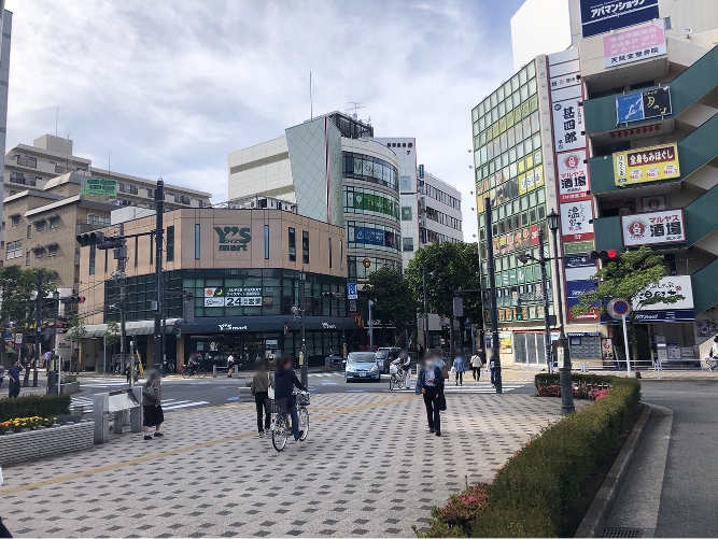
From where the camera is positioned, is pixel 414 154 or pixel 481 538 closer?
pixel 481 538

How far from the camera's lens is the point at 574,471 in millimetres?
6148

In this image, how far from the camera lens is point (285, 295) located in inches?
1815

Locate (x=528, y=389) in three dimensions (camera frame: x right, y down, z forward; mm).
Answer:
(7348, 5242, 23000)

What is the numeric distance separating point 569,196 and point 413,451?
3075 cm

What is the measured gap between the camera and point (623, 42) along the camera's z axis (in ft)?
114

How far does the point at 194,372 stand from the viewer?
41031mm

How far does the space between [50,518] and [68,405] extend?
8.79 m

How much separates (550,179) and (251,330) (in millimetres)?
25804

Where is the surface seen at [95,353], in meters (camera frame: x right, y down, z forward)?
(-25.92, 8.25, 52.00)

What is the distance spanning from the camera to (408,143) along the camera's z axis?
77375mm

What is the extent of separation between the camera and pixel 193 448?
1128cm

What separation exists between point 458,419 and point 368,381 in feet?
51.2

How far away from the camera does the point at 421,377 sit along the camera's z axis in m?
12.6

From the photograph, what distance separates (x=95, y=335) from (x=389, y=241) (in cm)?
3248

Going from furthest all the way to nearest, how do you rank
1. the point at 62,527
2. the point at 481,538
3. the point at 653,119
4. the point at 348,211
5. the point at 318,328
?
the point at 348,211
the point at 318,328
the point at 653,119
the point at 62,527
the point at 481,538

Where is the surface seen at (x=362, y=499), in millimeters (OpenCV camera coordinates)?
(44, 3115, 7152)

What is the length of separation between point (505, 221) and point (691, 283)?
14440 millimetres

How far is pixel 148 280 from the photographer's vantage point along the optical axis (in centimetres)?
4681

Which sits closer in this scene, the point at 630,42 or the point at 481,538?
the point at 481,538

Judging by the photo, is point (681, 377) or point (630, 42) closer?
point (681, 377)

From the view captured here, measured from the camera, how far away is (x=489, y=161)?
4512 centimetres

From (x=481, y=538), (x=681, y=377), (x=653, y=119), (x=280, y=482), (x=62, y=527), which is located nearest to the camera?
(x=481, y=538)
